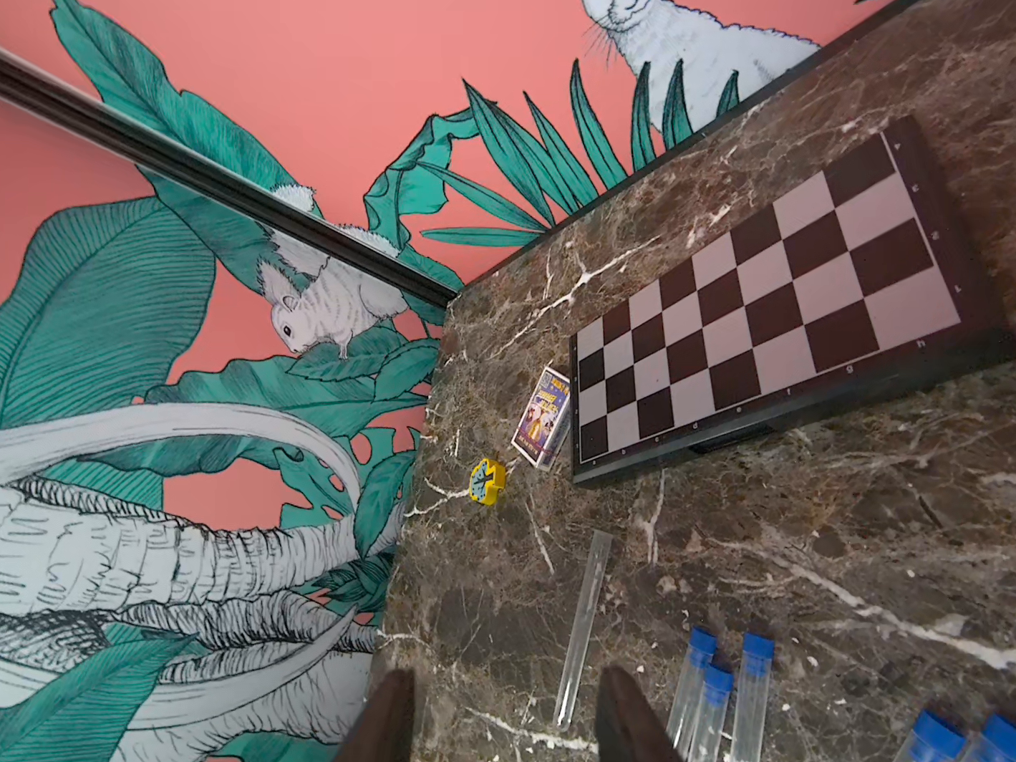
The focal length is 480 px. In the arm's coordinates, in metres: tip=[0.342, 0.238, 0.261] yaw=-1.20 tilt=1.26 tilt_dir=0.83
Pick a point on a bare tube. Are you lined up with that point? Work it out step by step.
Bare tube: at (585, 627)
Spot straight below the gripper: (945, 714)
Error right in the image ≈ -0.219 m
Error up in the image ≈ 0.060 m
Image right, in the arm's axes = (cos(yaw), sin(yaw)) = (cos(-1.20), sin(-1.20)) = (0.362, -0.932)
Image up, in the arm's axes = (-sin(yaw), cos(yaw)) = (0.932, 0.362)
Move = error right × image right + error up × image up = -0.219 × (0.362, -0.932) + 0.060 × (0.932, 0.362) = (-0.023, 0.226) m
New position = tip + move = (0.342, 0.238) + (-0.023, 0.226) = (0.319, 0.464) m
Distance to move = √((-0.023)² + 0.226²) = 0.227 m
Lined up (within 0.02 m)? 0.227 ≥ 0.02, so no
